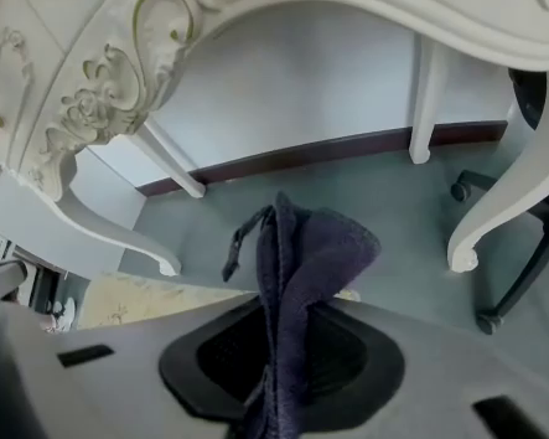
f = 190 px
Quick one: depth of the dark cloth seen at <301, 261>? Roughly 95 millimetres
I want to know how far the surface at <337, 254> is from the dark cloth seen at <301, 261>. Roughly 19 millimetres
Please give distance of the surface at <440, 70> from the surface at <412, 309>. Roughly 605 millimetres
Roughly how far is the surface at <285, 359> from the surface at <243, 169> in the actual scene? Roughly 778 millimetres
How much is the distance from the surface at <355, 213> to the surface at <341, 37>? Roughly 520 millimetres
please estimate depth for the surface at <355, 213> Roughly 583 millimetres
